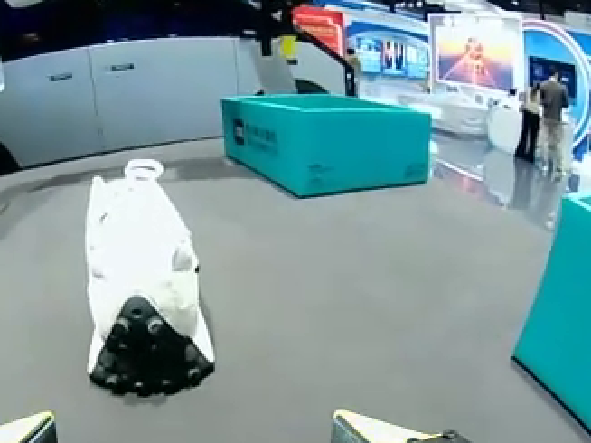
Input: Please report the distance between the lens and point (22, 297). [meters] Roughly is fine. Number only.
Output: 0.32
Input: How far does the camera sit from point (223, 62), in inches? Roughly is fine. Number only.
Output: 105
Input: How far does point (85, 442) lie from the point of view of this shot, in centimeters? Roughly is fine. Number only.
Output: 18
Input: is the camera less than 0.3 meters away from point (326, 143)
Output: no
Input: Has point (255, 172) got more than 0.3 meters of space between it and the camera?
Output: yes
